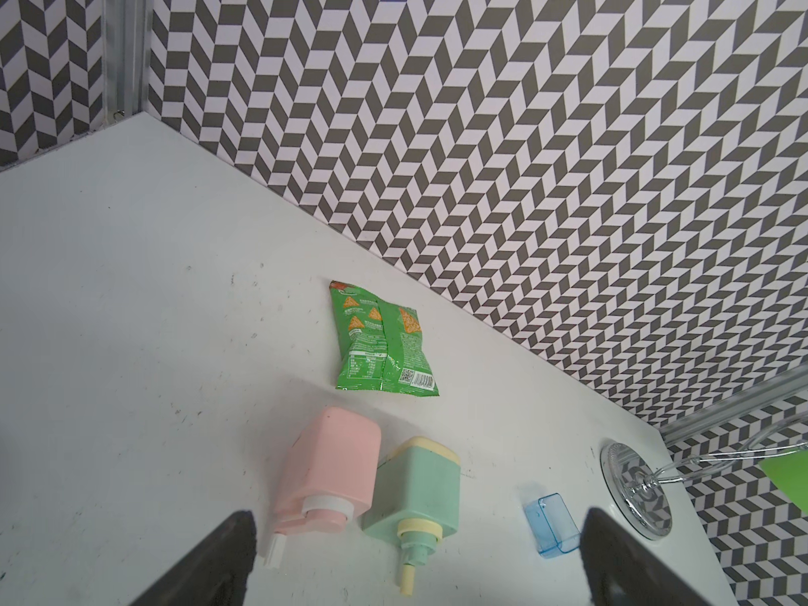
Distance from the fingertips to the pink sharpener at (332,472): 15.8 centimeters.
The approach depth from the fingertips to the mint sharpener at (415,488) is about 12.4 centimeters.
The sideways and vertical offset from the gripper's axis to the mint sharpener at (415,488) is 1.4 centimeters to the right and 14.3 centimeters down.
